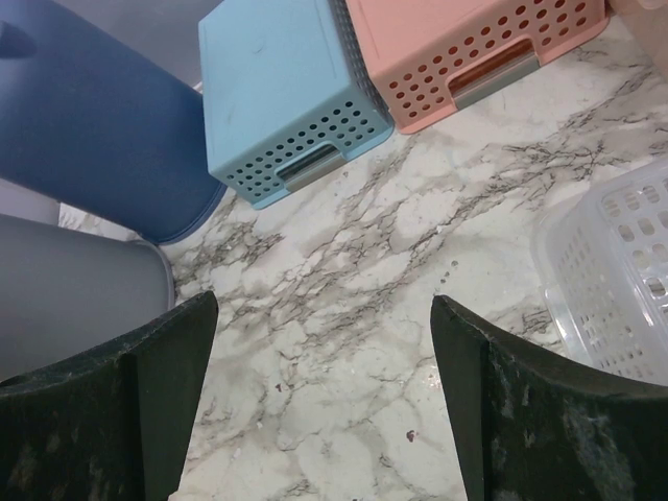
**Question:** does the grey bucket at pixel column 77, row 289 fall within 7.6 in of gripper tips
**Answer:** No

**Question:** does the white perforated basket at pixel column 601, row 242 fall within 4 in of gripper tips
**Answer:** No

